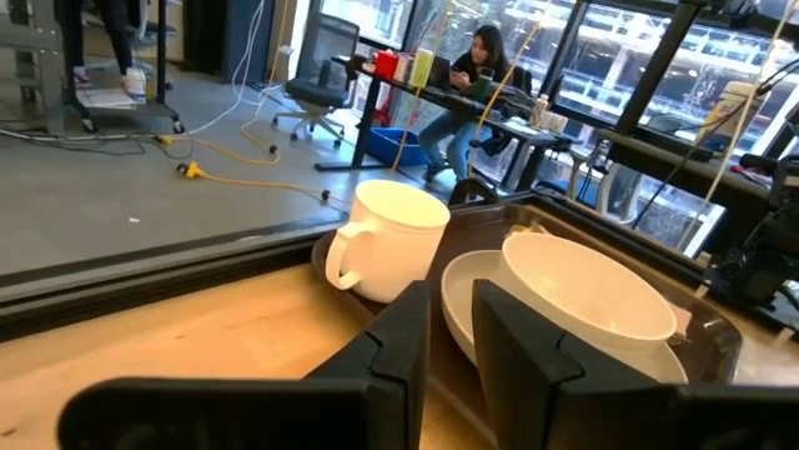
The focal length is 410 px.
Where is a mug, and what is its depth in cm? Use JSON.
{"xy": [393, 238], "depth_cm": 32.5}
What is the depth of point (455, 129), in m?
3.086
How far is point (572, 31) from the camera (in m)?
3.168
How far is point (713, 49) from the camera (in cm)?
258.3
